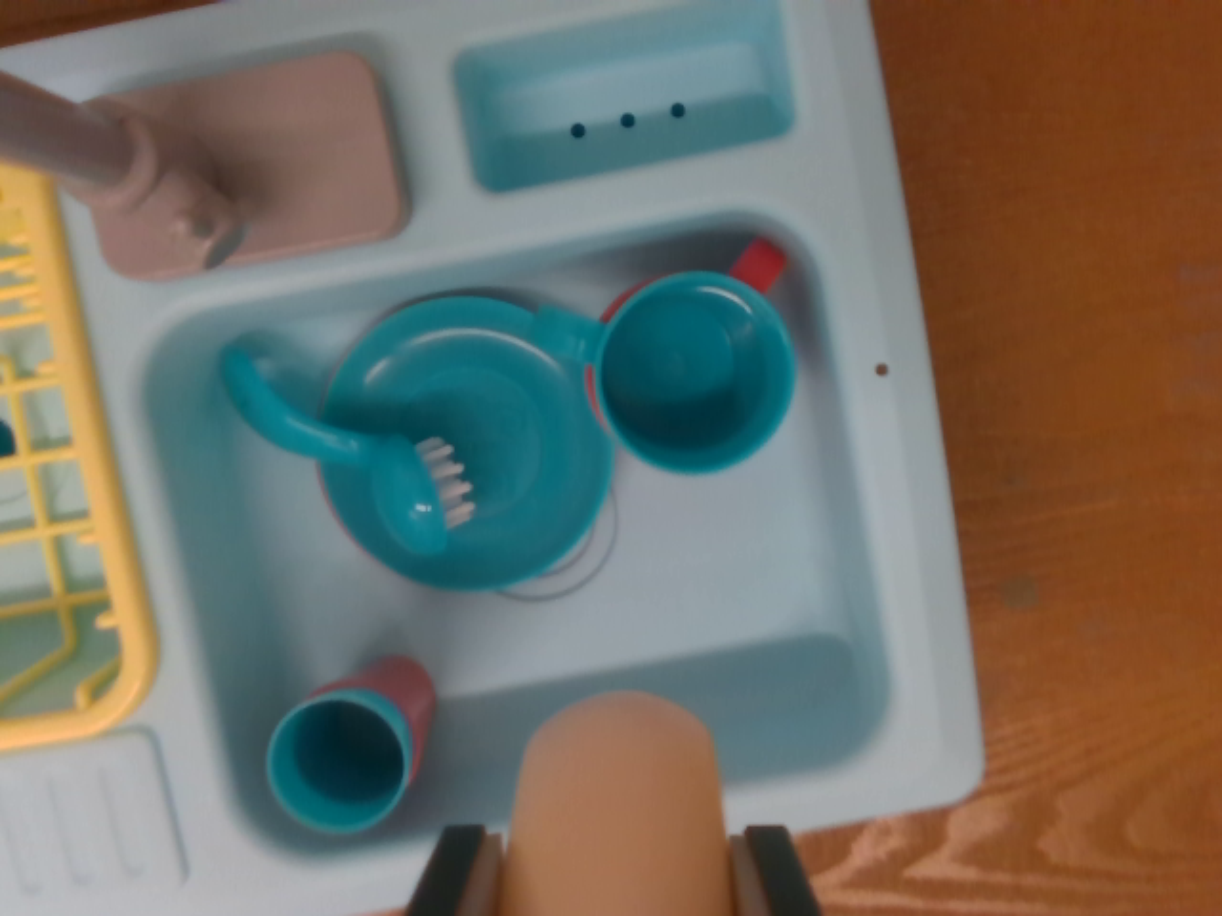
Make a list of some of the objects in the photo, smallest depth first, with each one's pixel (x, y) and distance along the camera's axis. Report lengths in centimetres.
brown toy faucet: [294, 157]; 31.1 cm
teal mug: [692, 371]; 37.3 cm
teal cup: [344, 756]; 38.2 cm
teal bowl: [463, 371]; 38.8 cm
yellow dish rack: [79, 636]; 40.0 cm
light blue toy sink: [804, 600]; 40.1 cm

